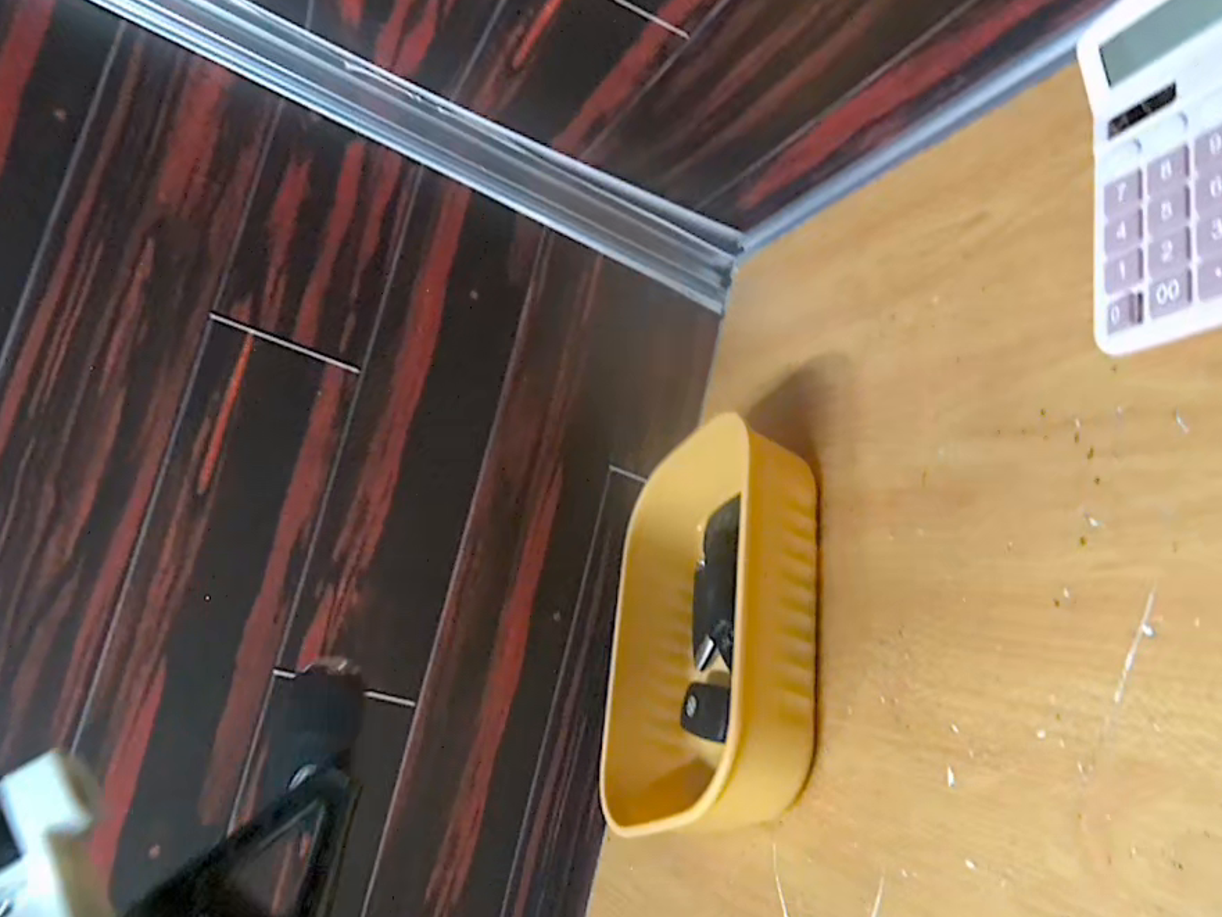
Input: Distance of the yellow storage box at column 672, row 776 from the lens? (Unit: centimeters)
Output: 62.0 centimeters.
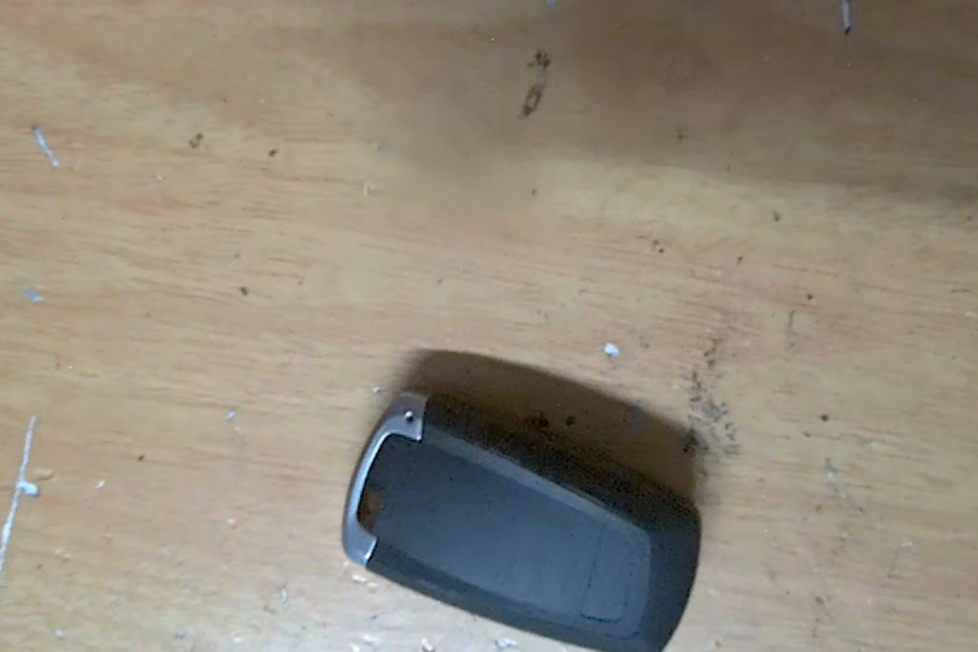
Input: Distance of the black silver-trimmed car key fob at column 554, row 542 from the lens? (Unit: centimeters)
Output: 16.6 centimeters.
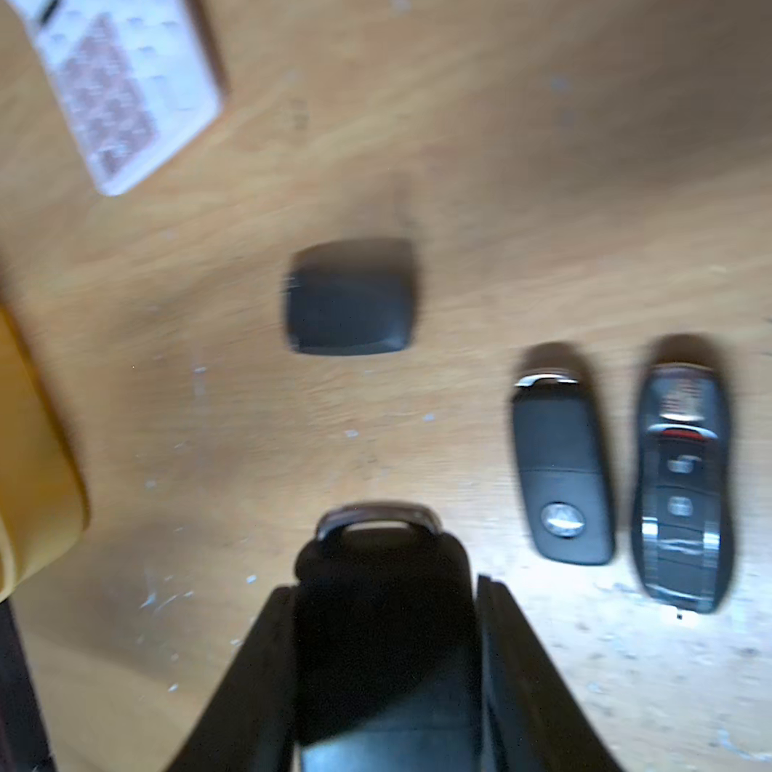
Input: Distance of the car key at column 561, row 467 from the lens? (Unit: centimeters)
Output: 17.8 centimeters.
